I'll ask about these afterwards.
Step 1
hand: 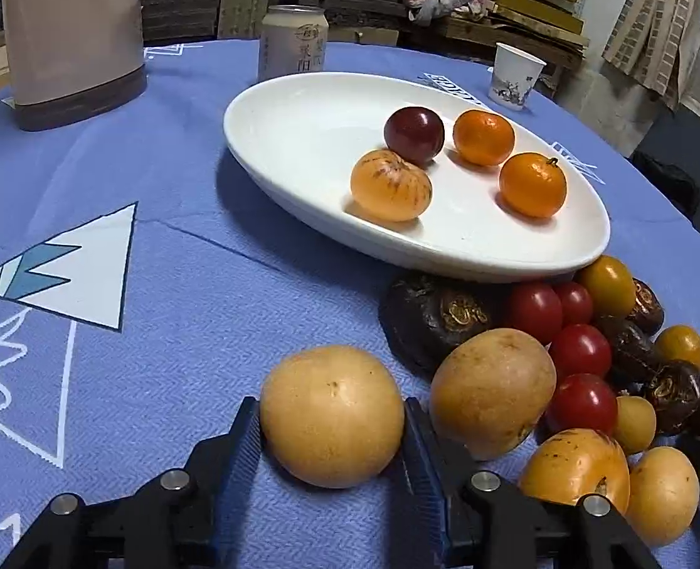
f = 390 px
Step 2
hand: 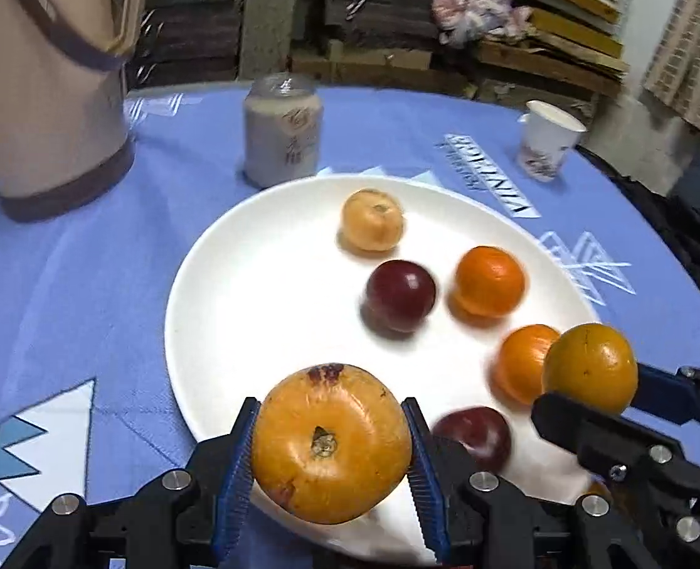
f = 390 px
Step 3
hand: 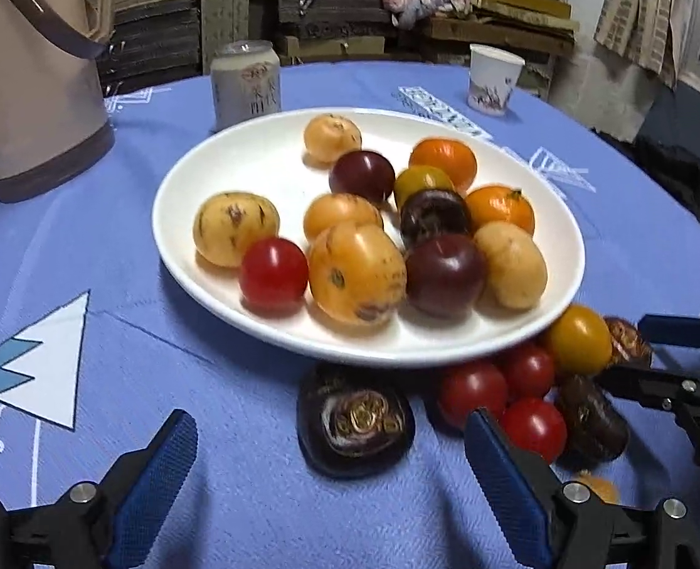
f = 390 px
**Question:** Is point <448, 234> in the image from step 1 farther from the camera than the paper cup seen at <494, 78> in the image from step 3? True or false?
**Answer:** False.

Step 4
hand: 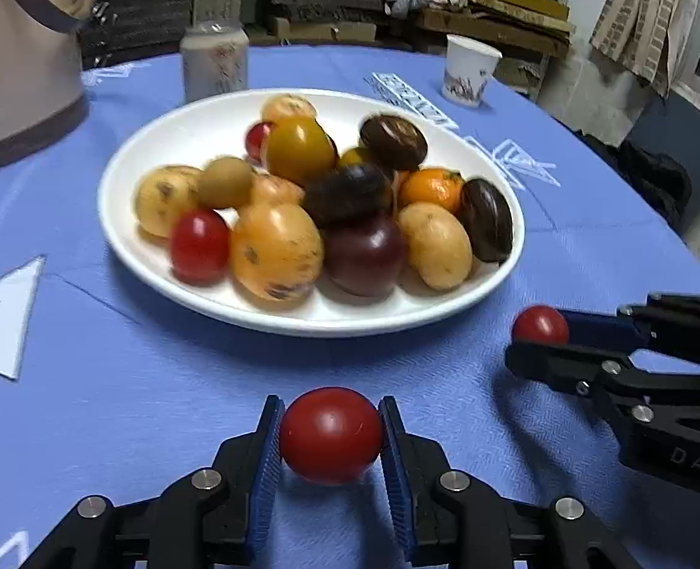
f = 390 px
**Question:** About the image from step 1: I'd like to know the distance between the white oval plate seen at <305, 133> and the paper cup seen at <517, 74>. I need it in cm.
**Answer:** 35.3 cm.

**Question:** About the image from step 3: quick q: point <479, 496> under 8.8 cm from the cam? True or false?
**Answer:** False.

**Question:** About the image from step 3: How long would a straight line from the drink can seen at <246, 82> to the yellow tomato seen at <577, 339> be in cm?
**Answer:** 31.3 cm.

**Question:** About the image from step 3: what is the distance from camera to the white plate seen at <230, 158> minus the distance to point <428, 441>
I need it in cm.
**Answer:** 11.3 cm.

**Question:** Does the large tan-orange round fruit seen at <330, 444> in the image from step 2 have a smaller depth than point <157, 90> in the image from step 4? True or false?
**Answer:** True.

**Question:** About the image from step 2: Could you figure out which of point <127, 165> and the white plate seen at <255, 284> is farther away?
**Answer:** Point <127, 165>.

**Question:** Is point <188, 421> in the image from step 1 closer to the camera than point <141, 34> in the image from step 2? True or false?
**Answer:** True.

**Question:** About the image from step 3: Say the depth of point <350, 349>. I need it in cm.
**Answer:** 13.2 cm.

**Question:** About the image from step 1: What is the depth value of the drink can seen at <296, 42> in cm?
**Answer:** 30.2 cm.

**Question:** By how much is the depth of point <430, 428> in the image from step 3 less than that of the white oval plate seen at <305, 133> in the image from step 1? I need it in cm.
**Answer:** 10.7 cm.

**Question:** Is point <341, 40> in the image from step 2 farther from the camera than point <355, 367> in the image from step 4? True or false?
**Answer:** True.

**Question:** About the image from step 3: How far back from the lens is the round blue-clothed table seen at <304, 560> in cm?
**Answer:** 11.1 cm.

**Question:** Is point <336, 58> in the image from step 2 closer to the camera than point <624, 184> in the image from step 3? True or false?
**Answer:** False.

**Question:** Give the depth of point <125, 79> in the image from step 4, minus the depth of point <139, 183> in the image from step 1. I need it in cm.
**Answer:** 18.4 cm.

